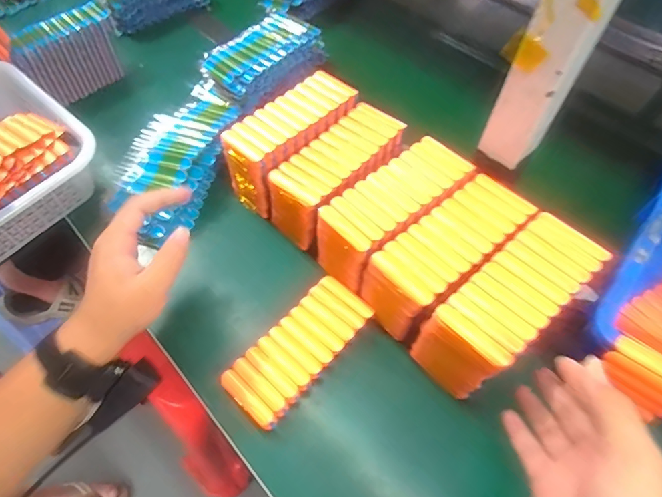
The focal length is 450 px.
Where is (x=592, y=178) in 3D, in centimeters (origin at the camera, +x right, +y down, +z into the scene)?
(44.7, -12.1, 81.0)

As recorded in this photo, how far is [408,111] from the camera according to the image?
948 mm

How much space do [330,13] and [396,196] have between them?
1.694 feet

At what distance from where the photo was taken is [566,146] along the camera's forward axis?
0.821 metres

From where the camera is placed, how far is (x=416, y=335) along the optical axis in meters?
0.427

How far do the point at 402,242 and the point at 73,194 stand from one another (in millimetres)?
389

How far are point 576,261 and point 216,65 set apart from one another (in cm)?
49.1

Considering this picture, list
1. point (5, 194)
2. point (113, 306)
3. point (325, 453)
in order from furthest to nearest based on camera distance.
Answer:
point (5, 194)
point (325, 453)
point (113, 306)

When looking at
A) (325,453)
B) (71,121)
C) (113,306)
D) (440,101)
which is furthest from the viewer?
(440,101)

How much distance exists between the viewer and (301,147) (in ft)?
1.603

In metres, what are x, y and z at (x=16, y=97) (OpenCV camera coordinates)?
(-0.444, -0.213, 0.596)

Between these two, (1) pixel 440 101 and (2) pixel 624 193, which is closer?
(2) pixel 624 193

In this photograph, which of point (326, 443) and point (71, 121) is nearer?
point (326, 443)

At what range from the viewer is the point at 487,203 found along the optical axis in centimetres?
43.6

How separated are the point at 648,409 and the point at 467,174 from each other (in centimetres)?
24.8

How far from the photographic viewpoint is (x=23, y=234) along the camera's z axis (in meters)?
0.491

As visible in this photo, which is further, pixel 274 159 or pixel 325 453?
pixel 274 159

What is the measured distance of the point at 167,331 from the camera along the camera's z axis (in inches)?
18.92

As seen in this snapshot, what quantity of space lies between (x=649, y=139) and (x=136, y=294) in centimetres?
81.6

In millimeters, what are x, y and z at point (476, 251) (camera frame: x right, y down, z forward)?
(126, 3, 403)

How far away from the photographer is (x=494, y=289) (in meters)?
0.382

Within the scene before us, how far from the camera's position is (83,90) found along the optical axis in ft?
2.169

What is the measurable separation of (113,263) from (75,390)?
11.4 centimetres
